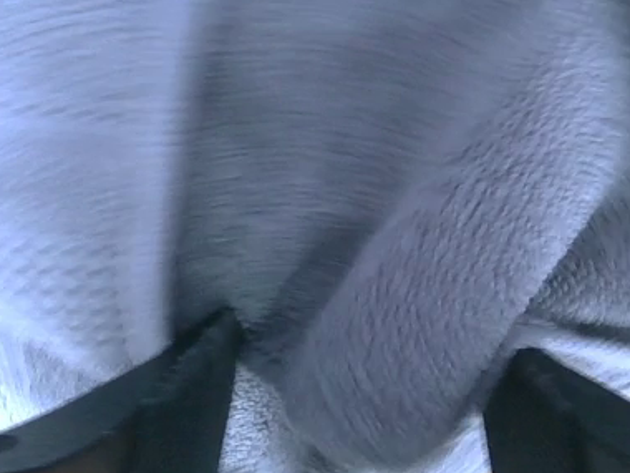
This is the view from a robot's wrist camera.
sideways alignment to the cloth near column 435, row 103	right: 1.5 cm
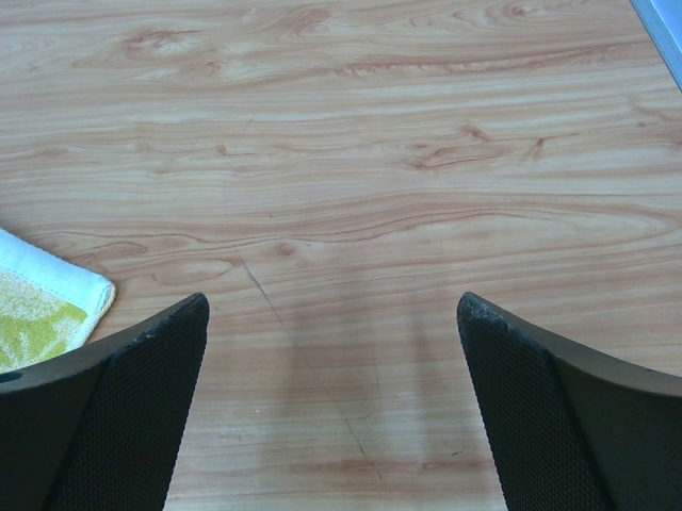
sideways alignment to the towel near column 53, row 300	left: 14.8 cm
